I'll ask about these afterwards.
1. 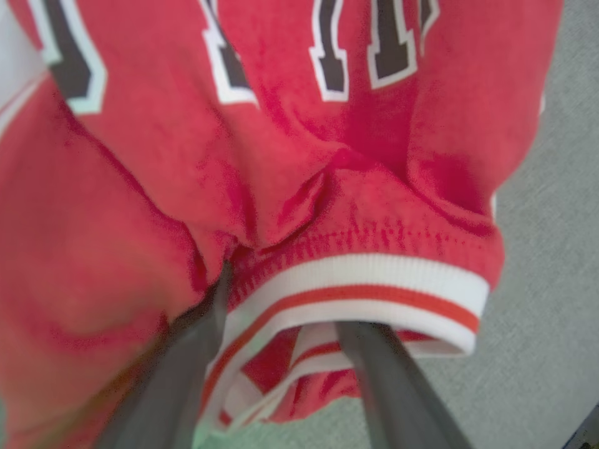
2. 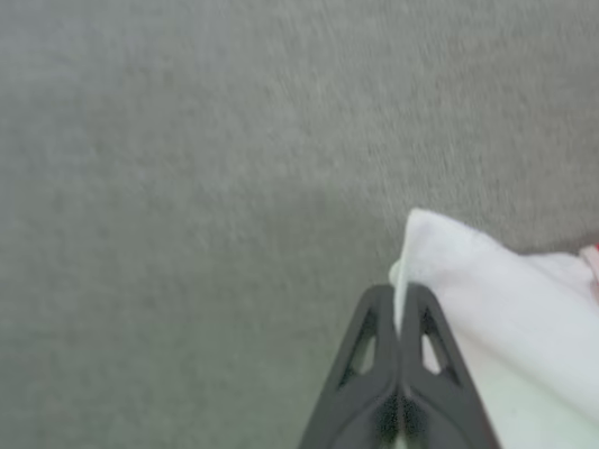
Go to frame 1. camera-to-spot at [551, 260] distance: 150 millimeters.
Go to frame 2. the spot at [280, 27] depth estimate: 194 millimeters.
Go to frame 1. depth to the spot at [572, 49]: 154 millimeters.
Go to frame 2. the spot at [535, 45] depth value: 189 millimeters.
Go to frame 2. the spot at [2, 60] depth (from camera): 195 millimeters.
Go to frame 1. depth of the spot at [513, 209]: 143 millimeters.
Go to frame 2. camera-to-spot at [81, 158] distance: 184 millimeters.
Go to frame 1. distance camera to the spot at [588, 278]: 157 millimeters.
